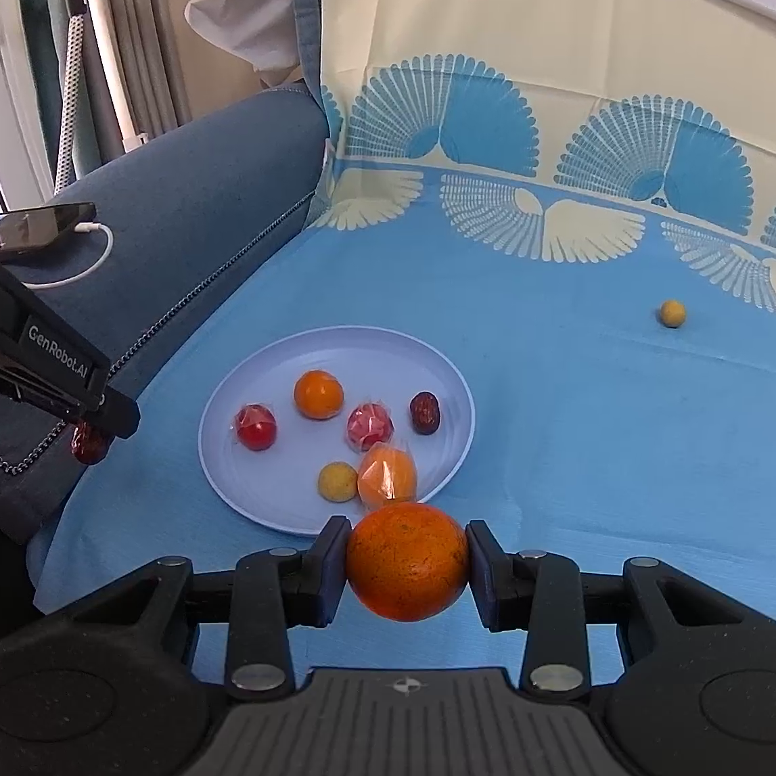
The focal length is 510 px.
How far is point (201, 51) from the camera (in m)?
0.817
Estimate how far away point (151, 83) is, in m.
0.790
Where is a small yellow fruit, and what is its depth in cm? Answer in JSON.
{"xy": [336, 482], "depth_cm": 32.7}
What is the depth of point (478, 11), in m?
0.504
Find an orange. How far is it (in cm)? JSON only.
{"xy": [407, 555], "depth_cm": 12.0}
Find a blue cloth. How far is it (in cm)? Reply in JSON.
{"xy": [753, 448], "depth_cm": 34.4}
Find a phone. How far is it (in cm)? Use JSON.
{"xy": [13, 235], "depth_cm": 30.8}
